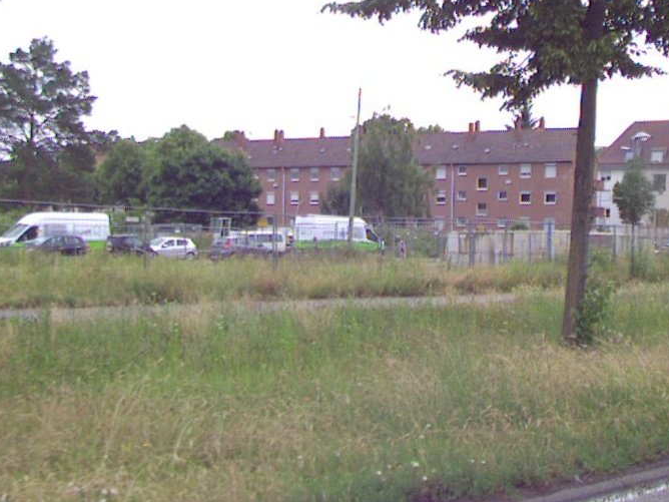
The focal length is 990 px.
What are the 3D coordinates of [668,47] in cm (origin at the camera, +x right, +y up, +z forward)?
(484, 283, 1437)

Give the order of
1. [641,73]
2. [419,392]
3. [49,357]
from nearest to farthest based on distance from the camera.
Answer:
[419,392] → [49,357] → [641,73]

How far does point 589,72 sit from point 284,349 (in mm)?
5034

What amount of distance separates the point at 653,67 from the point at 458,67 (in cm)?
294

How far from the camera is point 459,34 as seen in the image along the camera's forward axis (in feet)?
41.2

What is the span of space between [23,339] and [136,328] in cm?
139

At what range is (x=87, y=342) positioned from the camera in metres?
11.7

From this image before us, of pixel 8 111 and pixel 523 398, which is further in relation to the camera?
pixel 8 111

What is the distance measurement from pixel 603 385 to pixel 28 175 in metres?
74.5

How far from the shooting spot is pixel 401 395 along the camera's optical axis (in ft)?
25.6

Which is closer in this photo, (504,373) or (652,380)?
(504,373)

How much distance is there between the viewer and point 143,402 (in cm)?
797

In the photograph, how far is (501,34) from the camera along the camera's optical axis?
1232 cm

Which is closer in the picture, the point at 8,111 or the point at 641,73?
the point at 641,73

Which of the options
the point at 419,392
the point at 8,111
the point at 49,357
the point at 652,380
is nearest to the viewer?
the point at 419,392

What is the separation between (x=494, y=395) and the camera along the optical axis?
7950mm

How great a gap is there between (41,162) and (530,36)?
7062 centimetres

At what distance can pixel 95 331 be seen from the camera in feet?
40.3

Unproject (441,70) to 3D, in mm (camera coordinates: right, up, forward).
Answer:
(1670, 2719, 15573)

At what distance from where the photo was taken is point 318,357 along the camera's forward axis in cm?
1062

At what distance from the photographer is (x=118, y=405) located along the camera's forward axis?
8375mm

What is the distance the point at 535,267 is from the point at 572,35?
51.5 ft

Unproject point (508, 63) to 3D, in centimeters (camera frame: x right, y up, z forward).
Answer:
(258, 268, 1478)
